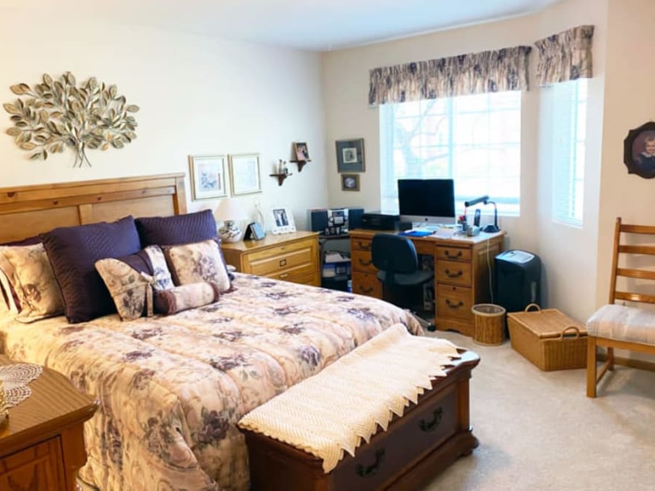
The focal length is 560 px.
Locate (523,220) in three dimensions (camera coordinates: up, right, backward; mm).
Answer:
(200, 1561, -4443)

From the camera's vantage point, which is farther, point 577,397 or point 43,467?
point 577,397

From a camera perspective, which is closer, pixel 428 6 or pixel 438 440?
pixel 438 440

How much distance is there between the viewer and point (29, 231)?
3.34 meters

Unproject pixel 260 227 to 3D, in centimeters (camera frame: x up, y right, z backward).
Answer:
(15, -57, -470)

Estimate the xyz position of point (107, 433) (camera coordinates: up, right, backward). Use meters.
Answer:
(-0.75, -0.88, -2.22)

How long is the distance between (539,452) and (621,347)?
809mm

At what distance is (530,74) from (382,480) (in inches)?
130

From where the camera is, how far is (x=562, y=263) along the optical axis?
4.05 m

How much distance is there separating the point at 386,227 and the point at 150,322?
2.47 metres

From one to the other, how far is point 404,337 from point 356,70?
125 inches

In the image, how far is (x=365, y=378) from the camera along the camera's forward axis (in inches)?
91.9

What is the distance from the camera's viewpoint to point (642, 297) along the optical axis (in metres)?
3.31

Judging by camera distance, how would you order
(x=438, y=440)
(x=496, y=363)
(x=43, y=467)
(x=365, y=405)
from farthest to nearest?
(x=496, y=363) > (x=438, y=440) > (x=365, y=405) > (x=43, y=467)

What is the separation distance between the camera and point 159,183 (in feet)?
13.1

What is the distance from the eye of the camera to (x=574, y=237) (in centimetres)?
390

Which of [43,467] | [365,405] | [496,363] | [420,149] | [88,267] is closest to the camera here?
[43,467]

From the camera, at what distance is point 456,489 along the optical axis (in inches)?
94.6

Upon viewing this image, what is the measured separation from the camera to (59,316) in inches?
120

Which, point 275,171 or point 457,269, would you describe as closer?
point 457,269

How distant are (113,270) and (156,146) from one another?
1391mm

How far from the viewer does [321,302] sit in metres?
3.09

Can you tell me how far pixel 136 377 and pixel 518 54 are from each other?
141 inches
